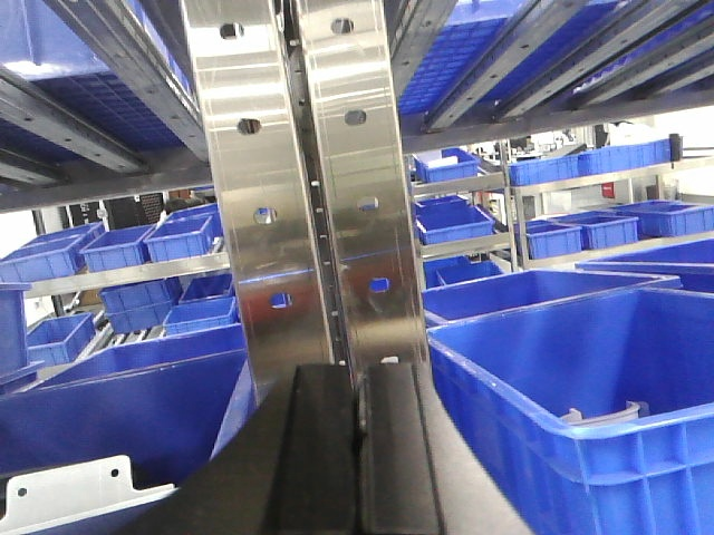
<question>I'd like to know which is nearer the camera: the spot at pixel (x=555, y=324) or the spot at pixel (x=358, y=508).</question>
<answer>spot at pixel (x=358, y=508)</answer>
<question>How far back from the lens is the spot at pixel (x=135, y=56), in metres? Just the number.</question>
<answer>0.430</answer>
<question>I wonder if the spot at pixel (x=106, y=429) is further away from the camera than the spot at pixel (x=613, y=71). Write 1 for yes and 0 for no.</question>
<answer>0</answer>
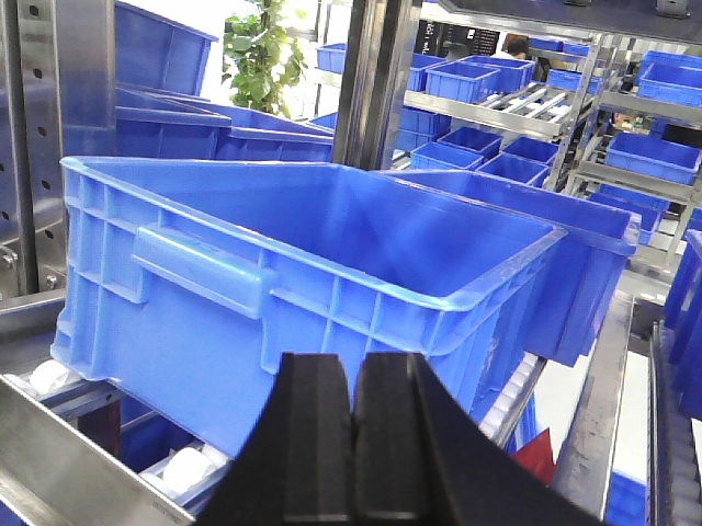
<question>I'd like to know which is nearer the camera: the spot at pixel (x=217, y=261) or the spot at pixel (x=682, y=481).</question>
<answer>spot at pixel (x=217, y=261)</answer>
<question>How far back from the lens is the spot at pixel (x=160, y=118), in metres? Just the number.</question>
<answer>0.738</answer>
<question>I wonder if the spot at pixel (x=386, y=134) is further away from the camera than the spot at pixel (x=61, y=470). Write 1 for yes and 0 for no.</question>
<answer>1</answer>
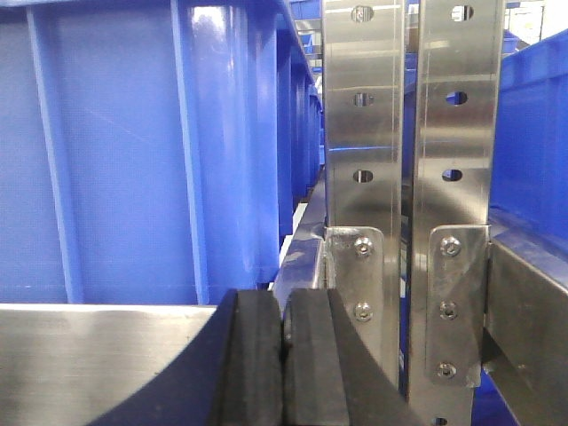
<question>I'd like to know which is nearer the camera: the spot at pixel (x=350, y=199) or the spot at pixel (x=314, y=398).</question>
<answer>spot at pixel (x=314, y=398)</answer>
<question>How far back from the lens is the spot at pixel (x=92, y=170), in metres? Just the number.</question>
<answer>0.224</answer>
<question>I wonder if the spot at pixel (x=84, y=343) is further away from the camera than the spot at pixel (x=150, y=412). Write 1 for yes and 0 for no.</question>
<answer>1</answer>
